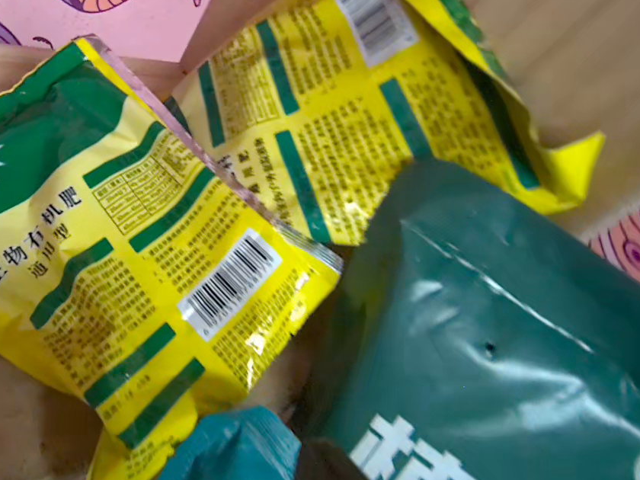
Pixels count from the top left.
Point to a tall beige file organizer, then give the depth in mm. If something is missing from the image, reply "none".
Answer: none
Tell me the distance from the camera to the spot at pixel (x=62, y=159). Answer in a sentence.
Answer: The camera depth at the spot at pixel (x=62, y=159) is 162 mm.
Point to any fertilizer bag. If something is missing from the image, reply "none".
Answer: (x=97, y=235)
